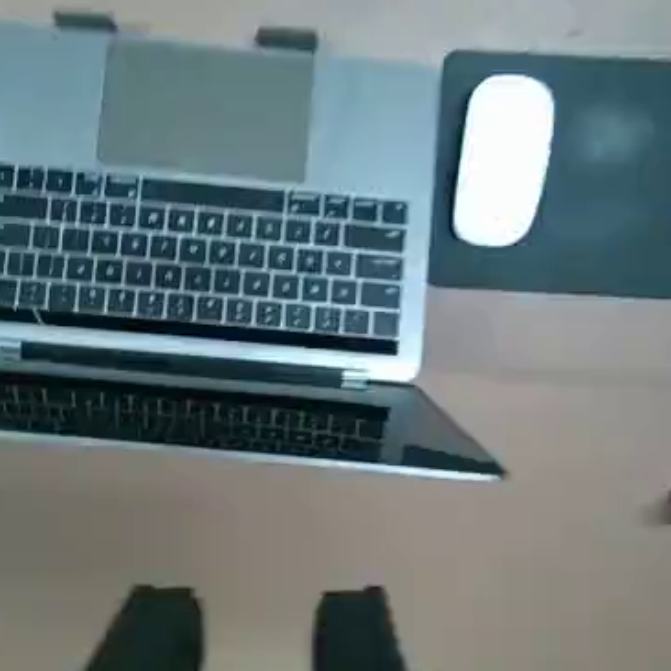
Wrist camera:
how long is the white mouse at (506, 145) actually, not in the image
Use mm. Just the number.
112

What distance separates the white mouse at (506, 145) from the laptop at (189, 272)? Use mm. Just the number.
230

please estimate depth for the laptop
Use mm. Just the number.
456

Is the white mouse at (506, 145)'s width under 94 mm? Return a boolean.
True

